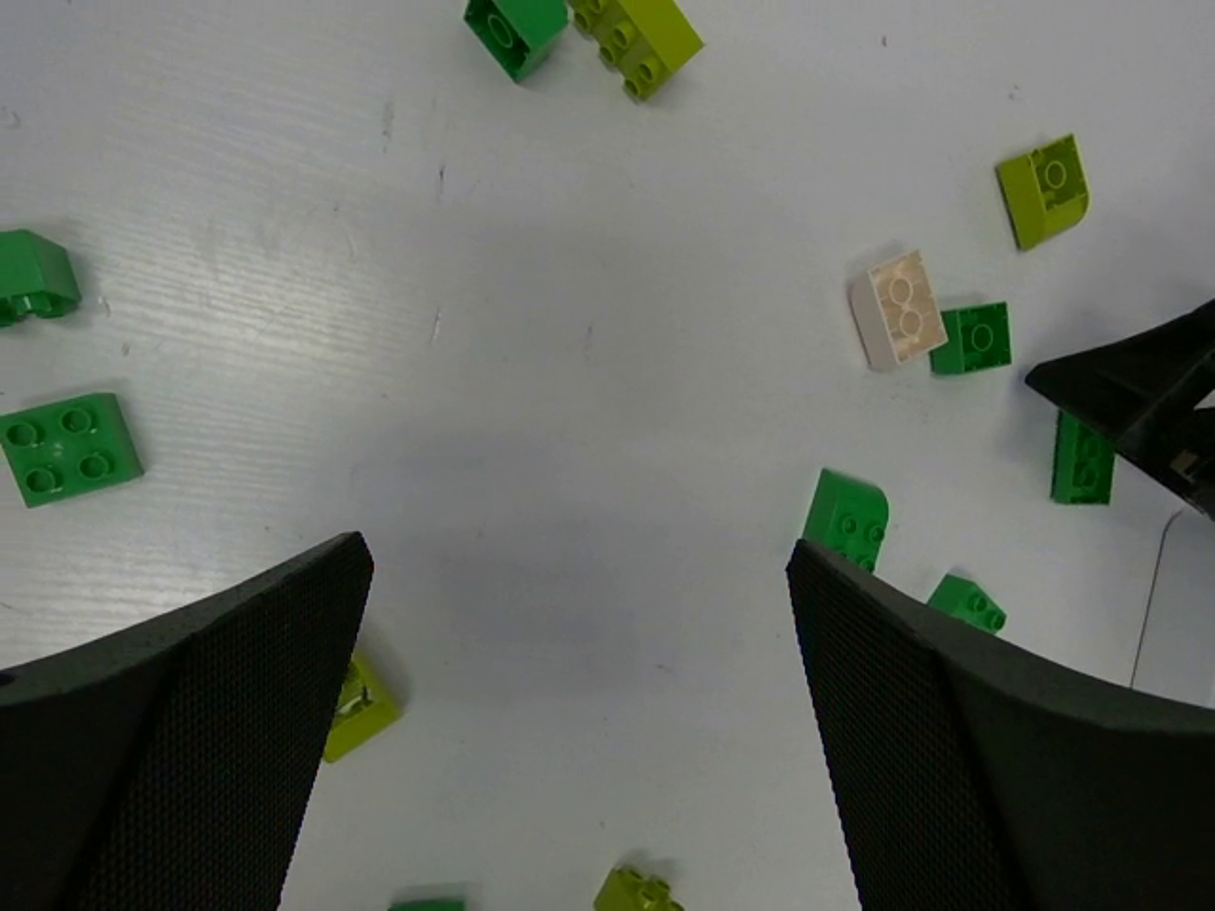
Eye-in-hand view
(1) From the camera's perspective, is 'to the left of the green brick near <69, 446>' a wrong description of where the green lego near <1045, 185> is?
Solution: yes
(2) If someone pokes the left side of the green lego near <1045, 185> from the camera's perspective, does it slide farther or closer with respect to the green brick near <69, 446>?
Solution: farther
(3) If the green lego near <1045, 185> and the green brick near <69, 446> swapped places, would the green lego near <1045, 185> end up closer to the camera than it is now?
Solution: yes
